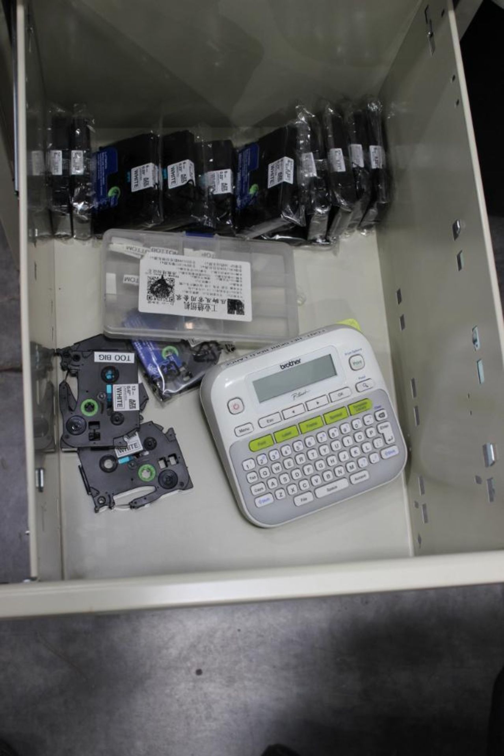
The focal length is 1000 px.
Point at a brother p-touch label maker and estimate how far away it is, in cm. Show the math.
Location: (304, 425)
Edge pixels: (222, 460), (385, 388)
Apparent span = sqrt((385 - 222)^2 + (460 - 388)^2) = 178 px
Real span ≈ 15.2 cm
Depth = focal length * real span / apparent span = 1000 * 15.2 / 178 = 85.4 cm
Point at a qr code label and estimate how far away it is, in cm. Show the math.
Location: (194, 286)
Edge pixels: (140, 279), (250, 294)
Apparent span = sqrt((250 - 140)^2 + (294 - 279)^2) = 111 px
Real span ≈ 9.9 cm
Depth = focal length * real span / apparent span = 1000 * 9.9 / 111 = 89.2 cm
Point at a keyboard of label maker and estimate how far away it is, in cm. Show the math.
Location: (319, 456)
Edge pixels: (240, 482), (398, 431)
Apparent span = sqrt((398 - 240)^2 + (482 - 431)^2) = 166 px
Real span ≈ 14.1 cm
Depth = focal length * real span / apparent span = 1000 * 14.1 / 166 = 84.9 cm
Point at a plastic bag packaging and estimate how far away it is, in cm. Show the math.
Location: (337, 170)
Edge pixels: (328, 102), (341, 235)
Apparent span = sqrt((341 - 328)^2 + (235 - 102)^2) = 134 px
Real span ≈ 12.2 cm
Depth = focal length * real span / apparent span = 1000 * 12.2 / 134 = 91.0 cm
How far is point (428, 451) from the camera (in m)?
0.862
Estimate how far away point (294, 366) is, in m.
0.858
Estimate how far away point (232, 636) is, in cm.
112.5
